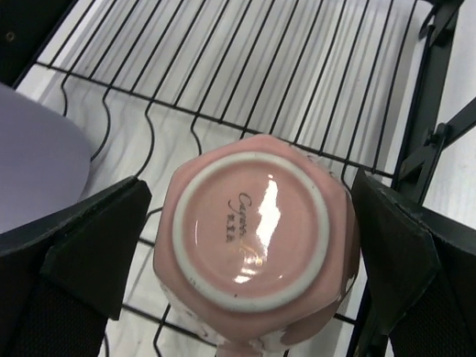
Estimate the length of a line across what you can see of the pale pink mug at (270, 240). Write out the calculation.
True size ≈ 6.2 cm
Opposite edges: (162, 288), (352, 204)
Size in pixels = √((352 − 162)² + (288 − 204)²) = 208 px
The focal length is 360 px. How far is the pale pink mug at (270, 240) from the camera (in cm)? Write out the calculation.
Depth = focal length × true size ÷ size in pixels = 360 × 6.2 ÷ 208 = 10.7 cm
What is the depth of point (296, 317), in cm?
9.8
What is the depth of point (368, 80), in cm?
26.4
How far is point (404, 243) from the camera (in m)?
0.09
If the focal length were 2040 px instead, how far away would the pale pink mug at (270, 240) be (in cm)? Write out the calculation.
Depth = focal length × true size ÷ size in pixels = 2040 × 6.2 ÷ 208 = 60.8 cm
